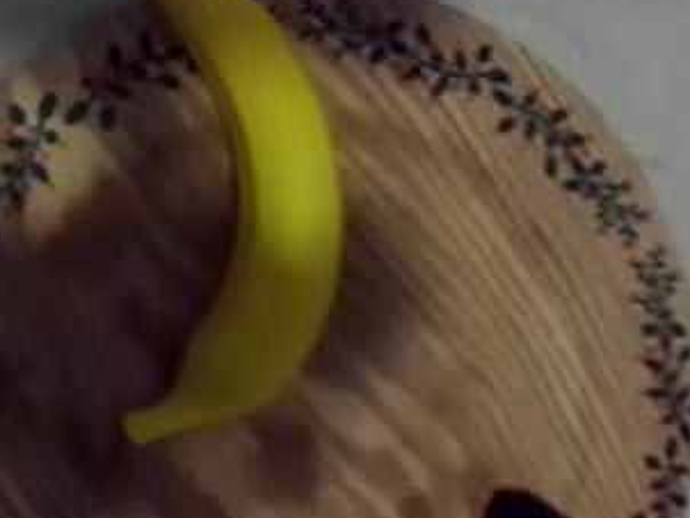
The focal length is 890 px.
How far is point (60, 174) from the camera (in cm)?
27.1
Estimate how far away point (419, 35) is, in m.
0.284
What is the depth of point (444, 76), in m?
0.287
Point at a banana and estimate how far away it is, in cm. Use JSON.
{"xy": [259, 332], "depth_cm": 26.1}
